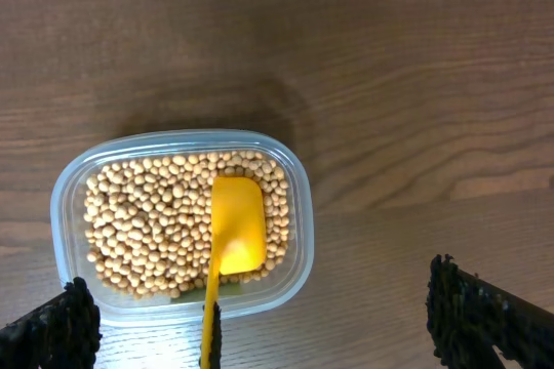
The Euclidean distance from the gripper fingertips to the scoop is 4 in.
